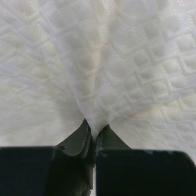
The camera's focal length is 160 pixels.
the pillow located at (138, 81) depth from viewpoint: 0.14 meters.
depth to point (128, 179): 0.03 meters.
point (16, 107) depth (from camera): 0.16 meters.
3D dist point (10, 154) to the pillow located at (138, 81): 0.12 meters.
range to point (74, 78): 0.13 meters.
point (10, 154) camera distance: 0.03 meters.
